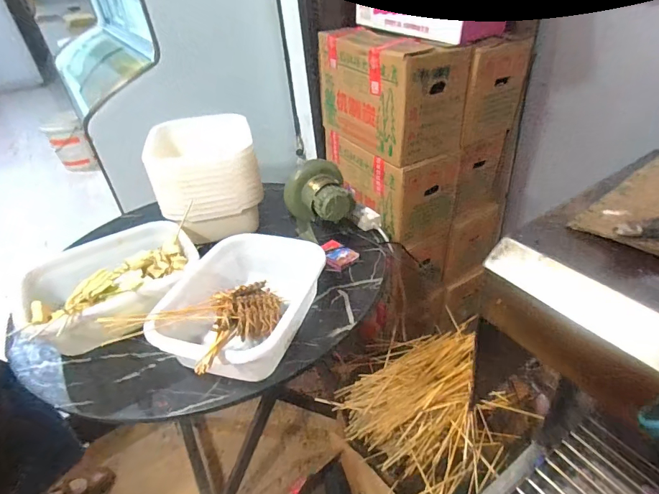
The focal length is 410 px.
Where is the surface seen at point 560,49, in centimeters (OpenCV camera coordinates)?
(73.1, -62.4, 121.4)

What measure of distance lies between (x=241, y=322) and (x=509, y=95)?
1.003 metres

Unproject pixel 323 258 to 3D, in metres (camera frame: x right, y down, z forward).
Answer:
(-0.010, 0.022, 0.780)

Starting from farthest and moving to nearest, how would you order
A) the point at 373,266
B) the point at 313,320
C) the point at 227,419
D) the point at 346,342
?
the point at 227,419 → the point at 346,342 → the point at 373,266 → the point at 313,320

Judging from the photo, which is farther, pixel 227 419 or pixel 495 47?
pixel 227 419

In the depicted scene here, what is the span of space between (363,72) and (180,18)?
0.823 metres

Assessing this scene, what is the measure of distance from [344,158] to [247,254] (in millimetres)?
543

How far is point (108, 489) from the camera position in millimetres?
1288

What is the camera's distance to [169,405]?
691mm

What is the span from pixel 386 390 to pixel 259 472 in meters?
0.528

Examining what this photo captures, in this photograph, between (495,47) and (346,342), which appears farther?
(346,342)

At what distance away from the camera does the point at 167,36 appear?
1.495 metres

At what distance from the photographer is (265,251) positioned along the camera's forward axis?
0.906m

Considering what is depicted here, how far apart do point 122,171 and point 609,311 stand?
5.662 feet

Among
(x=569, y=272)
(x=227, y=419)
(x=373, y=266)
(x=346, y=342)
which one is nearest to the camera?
(x=569, y=272)

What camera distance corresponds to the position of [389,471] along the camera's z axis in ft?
2.999

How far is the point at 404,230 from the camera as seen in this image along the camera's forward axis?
121.7 centimetres

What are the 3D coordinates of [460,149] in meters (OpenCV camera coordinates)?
(0.392, -0.291, 1.180)

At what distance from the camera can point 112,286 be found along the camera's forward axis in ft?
2.648

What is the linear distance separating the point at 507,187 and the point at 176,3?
1321 millimetres

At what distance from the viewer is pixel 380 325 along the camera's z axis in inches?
48.75

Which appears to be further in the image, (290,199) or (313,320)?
(290,199)

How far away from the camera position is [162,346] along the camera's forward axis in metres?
0.672
